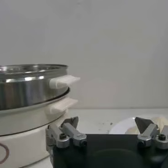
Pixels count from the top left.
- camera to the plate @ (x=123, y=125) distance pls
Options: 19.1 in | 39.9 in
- 19.1 in
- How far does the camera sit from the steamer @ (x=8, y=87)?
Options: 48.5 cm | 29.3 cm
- 29.3 cm
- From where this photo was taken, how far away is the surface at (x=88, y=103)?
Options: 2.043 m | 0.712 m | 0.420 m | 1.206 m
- 0.712 m
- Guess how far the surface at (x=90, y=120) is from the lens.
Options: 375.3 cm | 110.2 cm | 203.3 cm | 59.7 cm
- 59.7 cm
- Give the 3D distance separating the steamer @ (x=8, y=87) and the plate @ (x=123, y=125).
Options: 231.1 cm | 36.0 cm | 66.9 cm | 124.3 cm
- 36.0 cm
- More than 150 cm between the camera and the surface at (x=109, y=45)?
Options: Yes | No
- No
